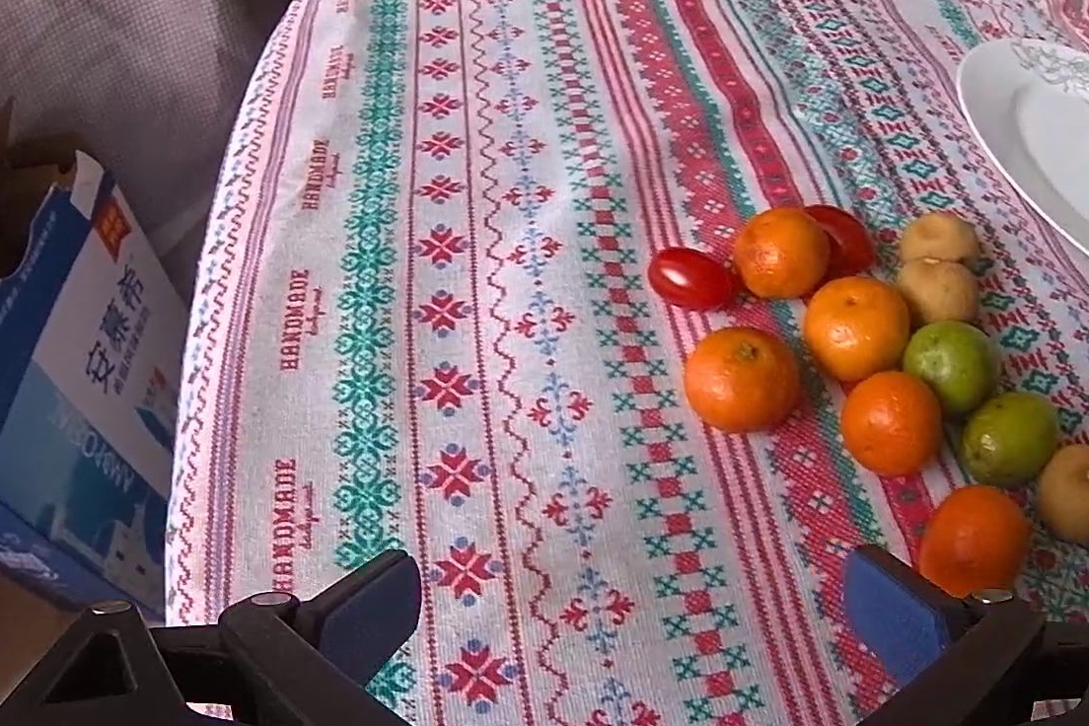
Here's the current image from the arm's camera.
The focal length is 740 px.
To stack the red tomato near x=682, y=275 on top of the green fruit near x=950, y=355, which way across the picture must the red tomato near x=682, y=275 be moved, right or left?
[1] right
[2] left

[1]

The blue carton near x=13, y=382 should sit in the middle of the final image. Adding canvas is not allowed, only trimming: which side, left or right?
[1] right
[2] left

[1]

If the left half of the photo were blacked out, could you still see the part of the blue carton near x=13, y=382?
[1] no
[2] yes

[1]

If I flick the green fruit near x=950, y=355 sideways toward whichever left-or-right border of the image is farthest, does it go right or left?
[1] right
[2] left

[2]

